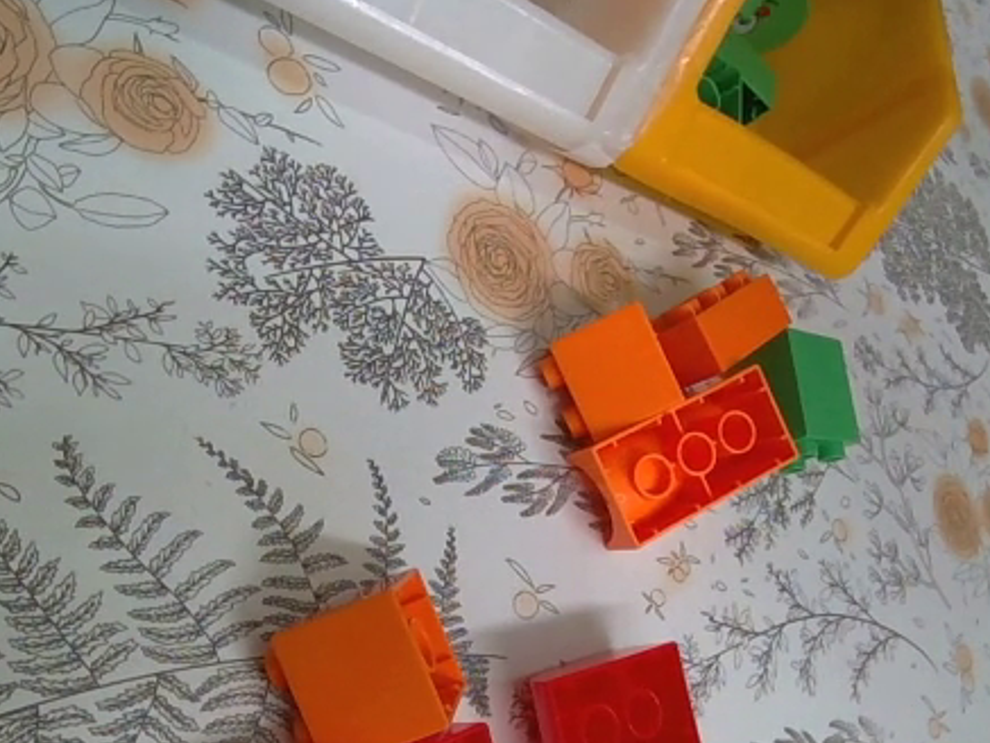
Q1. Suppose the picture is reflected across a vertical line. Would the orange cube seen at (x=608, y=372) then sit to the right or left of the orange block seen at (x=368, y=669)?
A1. Left

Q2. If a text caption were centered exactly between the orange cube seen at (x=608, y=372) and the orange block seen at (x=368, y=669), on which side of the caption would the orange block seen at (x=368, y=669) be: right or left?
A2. Left

